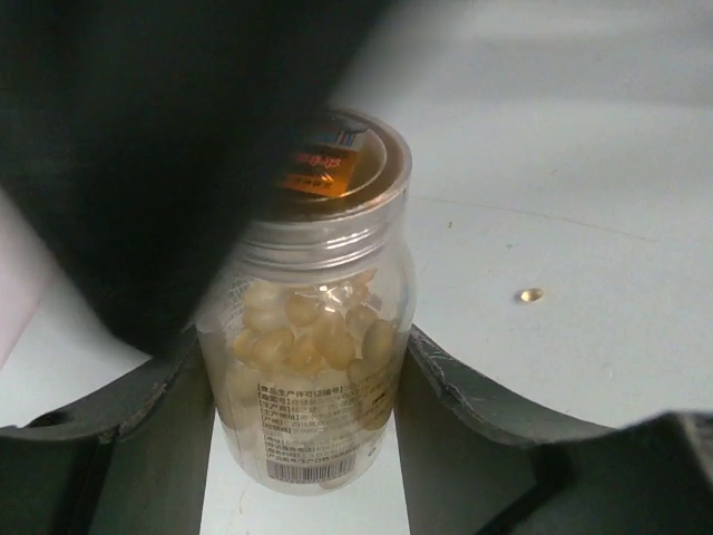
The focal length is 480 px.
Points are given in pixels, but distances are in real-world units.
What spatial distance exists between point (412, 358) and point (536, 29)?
446 mm

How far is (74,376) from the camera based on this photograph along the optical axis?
501 mm

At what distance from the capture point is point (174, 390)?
0.091 m

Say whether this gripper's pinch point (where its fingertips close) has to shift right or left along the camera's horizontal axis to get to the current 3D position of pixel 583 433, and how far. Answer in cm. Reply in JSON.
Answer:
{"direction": "right", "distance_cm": 4.5}

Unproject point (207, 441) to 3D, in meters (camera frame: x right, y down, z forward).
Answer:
(-0.037, 0.043, 0.116)

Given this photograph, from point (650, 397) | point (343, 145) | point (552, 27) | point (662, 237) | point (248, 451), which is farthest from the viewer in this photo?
point (552, 27)

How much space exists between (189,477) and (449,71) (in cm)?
46.0

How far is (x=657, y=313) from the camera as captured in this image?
33.1cm

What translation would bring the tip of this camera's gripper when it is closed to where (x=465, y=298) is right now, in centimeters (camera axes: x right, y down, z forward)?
(9.8, 0.5, 23.3)

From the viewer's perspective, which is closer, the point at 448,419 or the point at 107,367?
the point at 448,419

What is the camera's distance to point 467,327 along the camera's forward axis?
0.372 m

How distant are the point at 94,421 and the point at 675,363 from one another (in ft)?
1.136

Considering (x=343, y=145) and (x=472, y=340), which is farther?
(x=472, y=340)

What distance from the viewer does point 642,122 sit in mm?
386

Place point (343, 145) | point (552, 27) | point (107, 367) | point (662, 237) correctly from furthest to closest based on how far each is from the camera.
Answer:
point (107, 367)
point (552, 27)
point (662, 237)
point (343, 145)

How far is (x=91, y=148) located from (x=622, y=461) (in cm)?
6.1

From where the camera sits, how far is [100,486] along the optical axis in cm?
5.8

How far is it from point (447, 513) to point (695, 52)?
0.444 meters

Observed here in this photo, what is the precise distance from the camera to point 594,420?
320mm

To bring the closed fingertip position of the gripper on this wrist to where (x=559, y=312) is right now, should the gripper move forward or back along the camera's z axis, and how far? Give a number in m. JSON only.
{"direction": "forward", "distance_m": 0.204}

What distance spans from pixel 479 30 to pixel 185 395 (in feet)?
1.603

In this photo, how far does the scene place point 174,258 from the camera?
6.2 cm

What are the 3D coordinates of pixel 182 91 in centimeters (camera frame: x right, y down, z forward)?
(-1.8, -1.8, 4.8)

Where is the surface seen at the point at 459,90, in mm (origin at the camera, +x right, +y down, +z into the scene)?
(96, -167, 461)

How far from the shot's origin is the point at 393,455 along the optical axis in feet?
1.163

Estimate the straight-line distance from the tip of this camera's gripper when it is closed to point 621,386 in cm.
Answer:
25.9

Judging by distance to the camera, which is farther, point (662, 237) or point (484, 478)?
point (662, 237)
